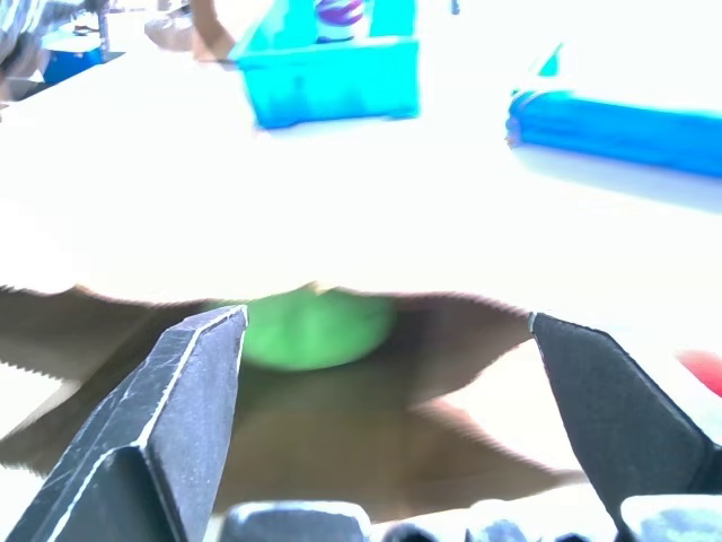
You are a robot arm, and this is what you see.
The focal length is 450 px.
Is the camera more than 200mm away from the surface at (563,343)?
no
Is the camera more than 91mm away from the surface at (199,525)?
no
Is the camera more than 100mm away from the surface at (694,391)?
no
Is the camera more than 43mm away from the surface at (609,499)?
yes
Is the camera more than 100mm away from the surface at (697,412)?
no
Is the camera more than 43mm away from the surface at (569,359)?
yes
